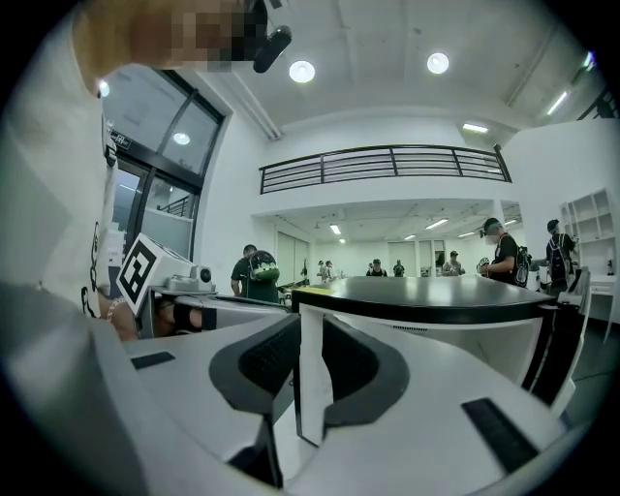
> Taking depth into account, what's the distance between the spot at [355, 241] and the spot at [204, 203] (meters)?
4.786
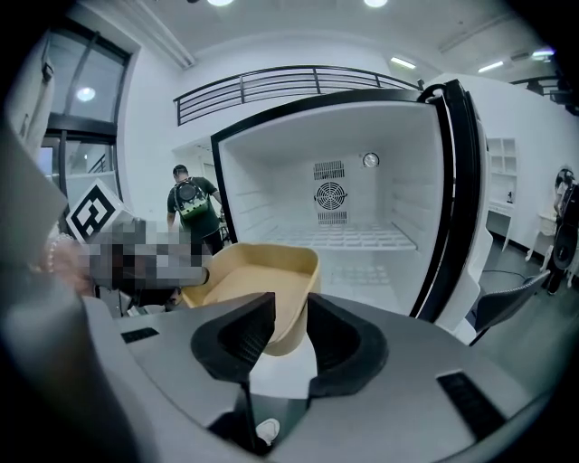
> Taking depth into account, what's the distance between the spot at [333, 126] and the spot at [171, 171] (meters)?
3.297
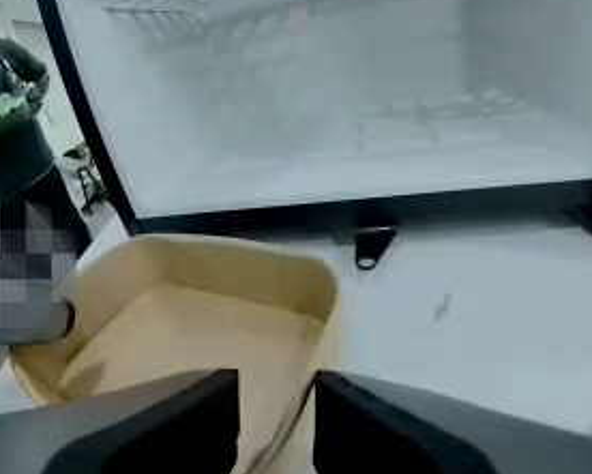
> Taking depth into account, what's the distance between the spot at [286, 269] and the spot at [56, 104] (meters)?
4.630
